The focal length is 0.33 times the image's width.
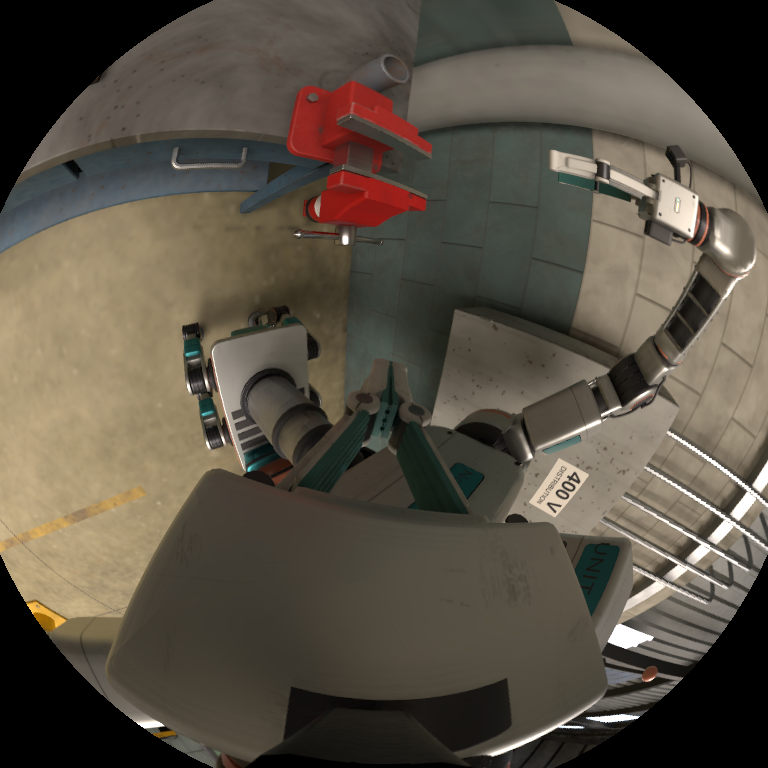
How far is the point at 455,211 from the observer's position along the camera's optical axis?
33.65 inches

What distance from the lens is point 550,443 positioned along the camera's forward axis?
1.378 ft

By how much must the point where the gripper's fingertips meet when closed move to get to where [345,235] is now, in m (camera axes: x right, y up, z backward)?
(-0.053, 0.198, -0.122)

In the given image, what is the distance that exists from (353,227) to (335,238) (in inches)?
1.14

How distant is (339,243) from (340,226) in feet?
0.079

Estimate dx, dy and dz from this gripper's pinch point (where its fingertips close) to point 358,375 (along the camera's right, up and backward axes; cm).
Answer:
(-16.6, 5.5, -145.2)

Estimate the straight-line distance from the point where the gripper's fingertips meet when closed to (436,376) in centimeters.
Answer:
105.2

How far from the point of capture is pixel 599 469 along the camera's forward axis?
52.4cm

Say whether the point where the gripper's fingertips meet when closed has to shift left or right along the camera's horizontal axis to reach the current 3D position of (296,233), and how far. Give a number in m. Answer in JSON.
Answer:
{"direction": "left", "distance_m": 0.104}

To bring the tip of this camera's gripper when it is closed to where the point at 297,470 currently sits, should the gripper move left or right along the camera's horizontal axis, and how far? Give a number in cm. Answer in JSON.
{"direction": "left", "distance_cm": 3.2}

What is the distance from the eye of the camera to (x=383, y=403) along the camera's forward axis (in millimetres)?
129

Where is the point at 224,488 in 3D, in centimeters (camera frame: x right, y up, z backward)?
(-3.4, -2.2, -4.3)

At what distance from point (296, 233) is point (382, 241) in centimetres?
15.4

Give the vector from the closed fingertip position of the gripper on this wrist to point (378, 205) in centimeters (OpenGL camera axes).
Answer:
(-0.8, 20.6, -6.9)

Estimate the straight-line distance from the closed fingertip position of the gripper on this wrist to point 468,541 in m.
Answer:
0.131

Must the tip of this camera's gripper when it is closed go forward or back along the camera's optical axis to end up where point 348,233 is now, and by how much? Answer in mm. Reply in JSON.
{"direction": "forward", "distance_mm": 121}

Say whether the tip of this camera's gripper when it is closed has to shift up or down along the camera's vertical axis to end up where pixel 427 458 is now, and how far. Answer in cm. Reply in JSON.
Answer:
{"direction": "down", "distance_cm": 3.0}

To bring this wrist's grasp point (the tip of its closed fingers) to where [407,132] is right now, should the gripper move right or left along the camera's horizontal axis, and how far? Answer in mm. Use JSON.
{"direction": "right", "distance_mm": 27}

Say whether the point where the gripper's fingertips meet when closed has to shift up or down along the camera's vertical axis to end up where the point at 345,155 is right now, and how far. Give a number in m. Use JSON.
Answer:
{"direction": "up", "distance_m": 0.297}

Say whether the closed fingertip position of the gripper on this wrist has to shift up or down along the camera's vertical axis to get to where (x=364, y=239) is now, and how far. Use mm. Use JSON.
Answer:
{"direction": "up", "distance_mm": 212}
